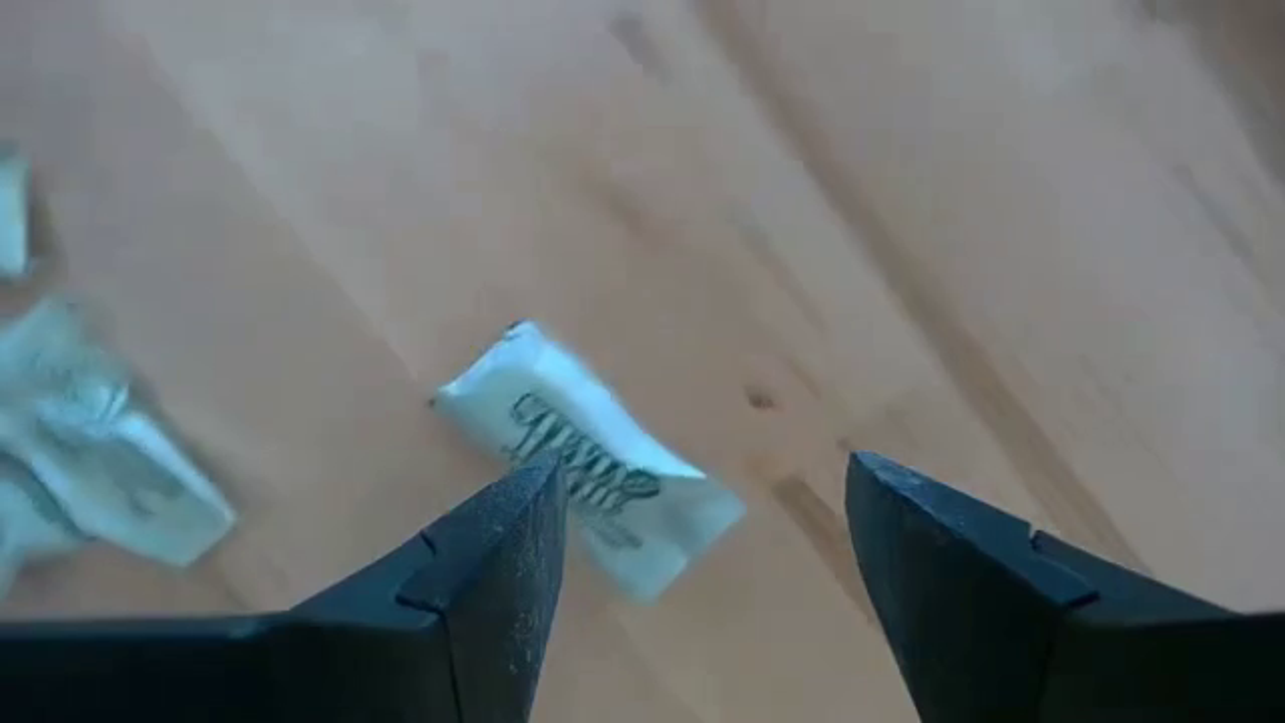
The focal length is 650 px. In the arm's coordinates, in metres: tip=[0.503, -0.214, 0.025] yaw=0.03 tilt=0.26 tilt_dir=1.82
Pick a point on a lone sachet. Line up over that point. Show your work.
Lone sachet: at (601, 472)
Going straight down, the gripper lands at: (712, 440)
Error right in the image ≈ -0.021 m
Error up in the image ≈ -0.005 m
Image right, in the arm's axes = (cos(yaw), sin(yaw)) = (cos(0.03), sin(0.03)) = (1.000, 0.030)
Image up, in the arm's axes = (-sin(yaw), cos(yaw)) = (-0.030, 1.000)
Move = error right × image right + error up × image up = -0.021 × (1.000, 0.030) + (-0.005) × (-0.030, 1.000) = (-0.021, -0.006) m
Goal = tip + move = (0.503, -0.214) + (-0.021, -0.006) = (0.482, -0.220) m
Length of the move = √((-0.021)² + (-0.006)²) = 0.022 m
Lined up already (within 0.02 m)? 0.022 ≥ 0.02, so no
